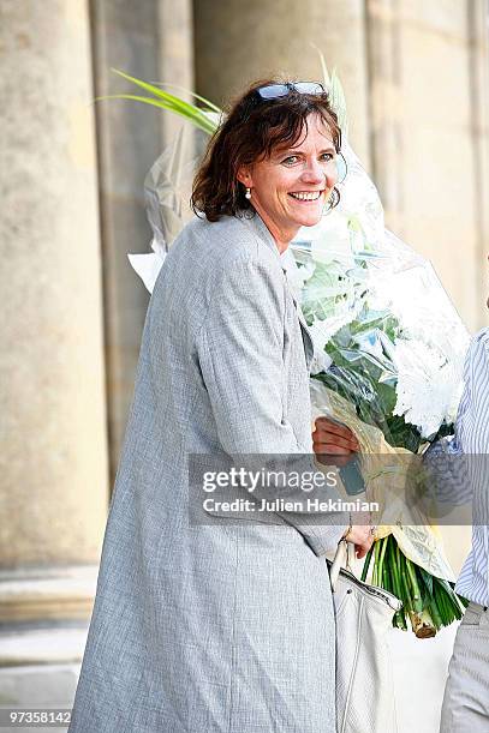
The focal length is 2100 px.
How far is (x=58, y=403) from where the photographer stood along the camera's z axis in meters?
7.58

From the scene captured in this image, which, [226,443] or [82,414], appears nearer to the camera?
[226,443]

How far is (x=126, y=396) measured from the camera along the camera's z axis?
9980mm

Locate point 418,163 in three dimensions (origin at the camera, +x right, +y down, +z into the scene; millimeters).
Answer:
(932, -1086, 11228)

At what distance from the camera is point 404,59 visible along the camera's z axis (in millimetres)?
11146

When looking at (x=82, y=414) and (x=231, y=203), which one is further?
(x=82, y=414)

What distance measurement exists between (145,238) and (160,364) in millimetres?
6056

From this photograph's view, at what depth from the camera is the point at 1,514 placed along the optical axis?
745cm

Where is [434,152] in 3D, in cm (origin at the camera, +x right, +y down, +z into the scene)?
(103, -116, 1137)

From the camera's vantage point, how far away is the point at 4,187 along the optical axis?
7492 mm

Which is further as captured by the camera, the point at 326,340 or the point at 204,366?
the point at 326,340

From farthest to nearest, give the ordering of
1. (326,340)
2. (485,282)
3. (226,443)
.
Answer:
(485,282) > (326,340) > (226,443)

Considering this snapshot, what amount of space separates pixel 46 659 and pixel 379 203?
2.77m

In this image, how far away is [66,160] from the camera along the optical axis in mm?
7724

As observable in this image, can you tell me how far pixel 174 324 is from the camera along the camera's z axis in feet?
12.7

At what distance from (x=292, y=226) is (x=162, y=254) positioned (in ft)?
3.44

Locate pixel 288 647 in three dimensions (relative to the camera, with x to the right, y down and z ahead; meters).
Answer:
(0.08, 0.50, 3.74)

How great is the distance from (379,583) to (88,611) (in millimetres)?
2934

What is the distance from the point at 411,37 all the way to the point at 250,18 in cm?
104

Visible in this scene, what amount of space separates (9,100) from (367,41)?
3.81m

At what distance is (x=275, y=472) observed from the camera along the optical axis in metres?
3.72

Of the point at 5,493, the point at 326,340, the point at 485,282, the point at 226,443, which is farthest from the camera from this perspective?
the point at 485,282

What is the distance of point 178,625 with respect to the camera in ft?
12.3
